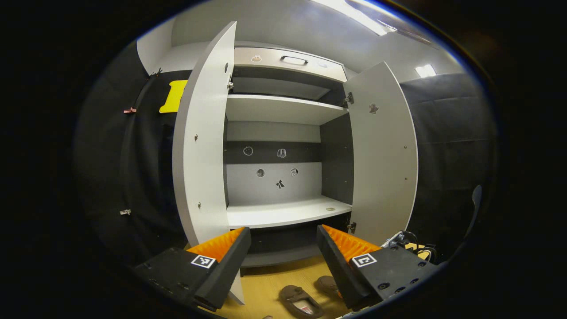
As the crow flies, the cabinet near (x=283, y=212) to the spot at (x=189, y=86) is 19.9 inches.
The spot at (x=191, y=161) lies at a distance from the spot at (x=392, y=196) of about 19.2 inches.
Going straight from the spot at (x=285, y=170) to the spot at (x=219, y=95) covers 20.3 inches.
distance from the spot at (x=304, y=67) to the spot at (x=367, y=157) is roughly 18.7 inches
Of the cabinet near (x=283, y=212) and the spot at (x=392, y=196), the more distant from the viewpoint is the cabinet near (x=283, y=212).
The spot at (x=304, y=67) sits 18.0 inches from the camera.
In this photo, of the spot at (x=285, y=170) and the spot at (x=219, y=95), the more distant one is the spot at (x=285, y=170).
